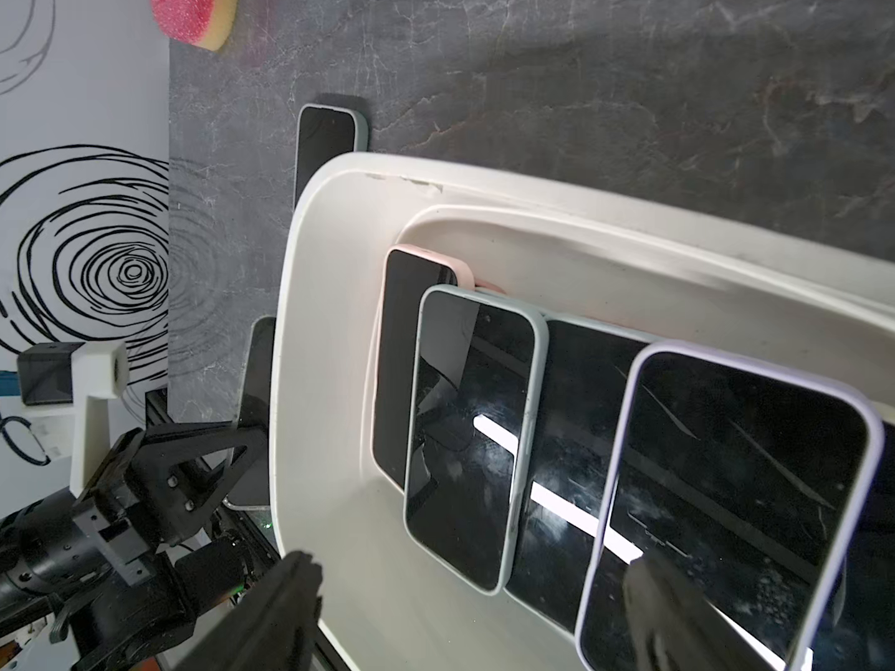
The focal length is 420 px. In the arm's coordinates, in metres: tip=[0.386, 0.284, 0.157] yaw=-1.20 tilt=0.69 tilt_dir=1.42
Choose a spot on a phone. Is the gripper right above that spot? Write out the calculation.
Phone: pixel (483, 335)
Spot straight below the gripper: (613, 434)
Error right in the picture ≈ -0.064 m
Error up in the picture ≈ 0.034 m
Picture right, in the arm's axes = (cos(yaw), sin(yaw)) = (cos(-1.20), sin(-1.20)) = (0.362, -0.932)
Picture up, in the arm's axes = (-sin(yaw), cos(yaw)) = (0.932, 0.362)
Move = error right × picture right + error up × picture up = -0.064 × (0.362, -0.932) + 0.034 × (0.932, 0.362) = (0.009, 0.072) m
Target = tip + move = (0.386, 0.284) + (0.009, 0.072) = (0.395, 0.356) m
Distance to move = √(0.009² + 0.072²) = 0.073 m
Lined up (within 0.02 m)? 0.073 ≥ 0.02, so no
